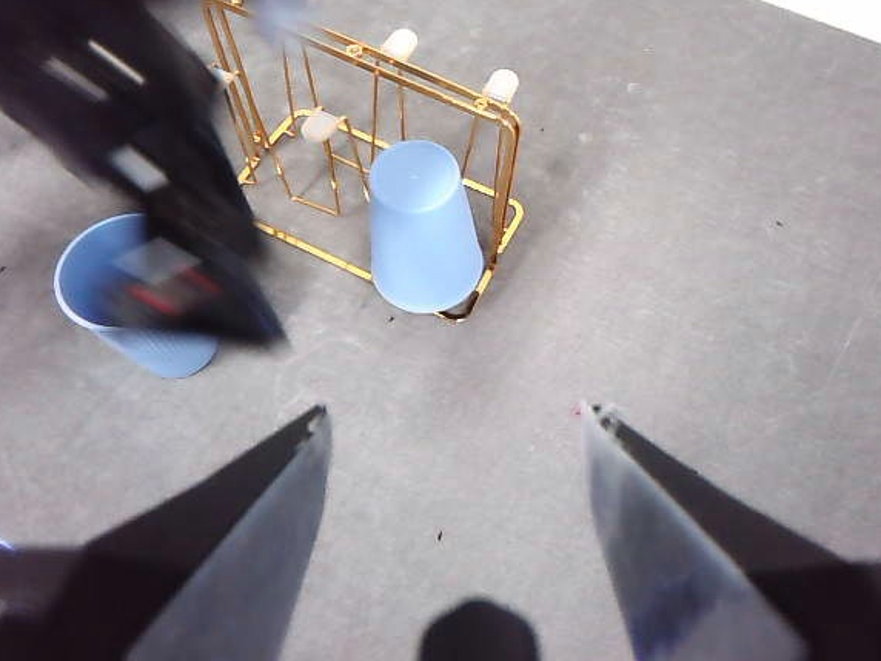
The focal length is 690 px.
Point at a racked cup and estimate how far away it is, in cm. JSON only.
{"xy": [421, 231], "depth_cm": 41.8}
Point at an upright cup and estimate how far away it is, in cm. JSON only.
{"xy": [157, 350], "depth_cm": 44.8}
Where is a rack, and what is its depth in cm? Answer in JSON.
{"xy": [401, 42], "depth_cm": 49.6}
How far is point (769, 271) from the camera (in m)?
0.58
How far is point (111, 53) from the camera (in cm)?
25.9
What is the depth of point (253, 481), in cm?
9.6
